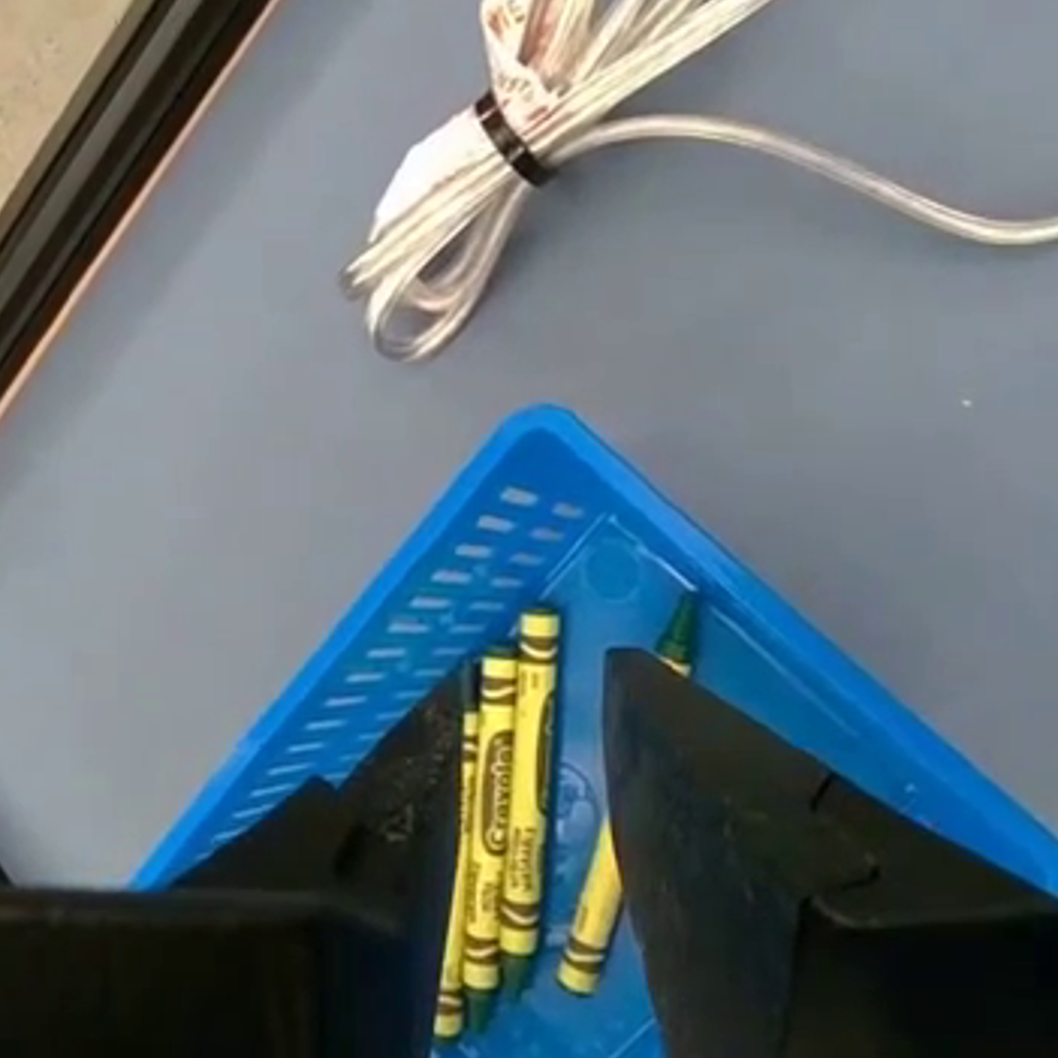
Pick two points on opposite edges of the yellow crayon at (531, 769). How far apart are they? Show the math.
Physical span: about 8.8 cm
Edges: (516, 993), (542, 611)
Span in pixels = sqrt((542 - 516)^2 + (993 - 611)^2) = 383 px
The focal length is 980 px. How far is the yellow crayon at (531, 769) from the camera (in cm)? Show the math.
Distance = focal length * physical span / span in pixels = 980 * 8.8 / 383 = 22.5 cm
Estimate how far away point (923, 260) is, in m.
0.193
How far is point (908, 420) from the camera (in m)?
0.194
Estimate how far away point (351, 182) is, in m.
0.243
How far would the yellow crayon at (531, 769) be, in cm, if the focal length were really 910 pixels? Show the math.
Distance = focal length * physical span / span in pixels = 910 * 8.8 / 383 = 20.9 cm
